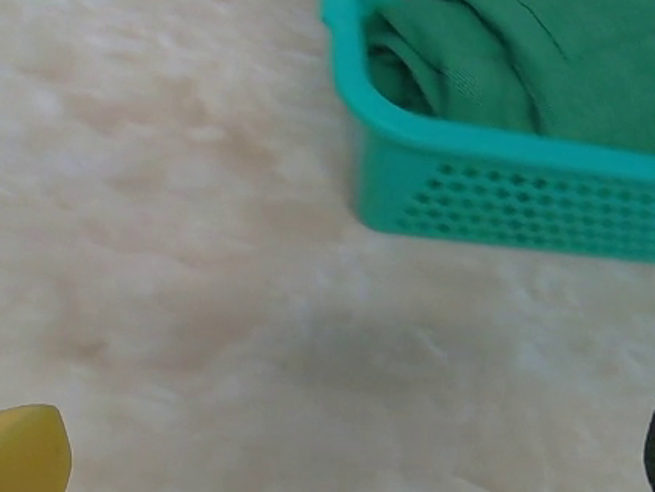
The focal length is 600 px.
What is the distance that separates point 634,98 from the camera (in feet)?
0.966

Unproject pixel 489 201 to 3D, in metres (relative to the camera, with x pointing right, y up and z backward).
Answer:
(0.073, 0.020, -0.265)

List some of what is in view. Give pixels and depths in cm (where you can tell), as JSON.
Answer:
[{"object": "teal mesh basket", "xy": [558, 210]}, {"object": "long pants", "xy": [587, 58], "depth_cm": 28.1}]

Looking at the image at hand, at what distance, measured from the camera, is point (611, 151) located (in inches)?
8.61

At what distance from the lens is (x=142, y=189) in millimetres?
293

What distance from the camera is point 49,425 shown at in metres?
0.093

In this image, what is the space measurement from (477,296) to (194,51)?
219 millimetres

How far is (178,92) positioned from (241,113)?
37 millimetres

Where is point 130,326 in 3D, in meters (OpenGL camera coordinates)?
(-0.081, -0.033, -0.253)

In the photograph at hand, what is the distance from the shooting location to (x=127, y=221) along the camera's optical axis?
28.0 cm

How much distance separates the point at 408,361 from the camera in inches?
10.68

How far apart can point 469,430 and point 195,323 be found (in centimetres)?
12.6

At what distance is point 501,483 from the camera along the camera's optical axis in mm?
249

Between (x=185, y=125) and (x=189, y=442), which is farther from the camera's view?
(x=185, y=125)

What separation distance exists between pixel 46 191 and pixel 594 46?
0.891 feet

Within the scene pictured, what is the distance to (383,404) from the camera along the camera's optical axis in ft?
0.844

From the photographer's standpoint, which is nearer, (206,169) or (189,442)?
(189,442)
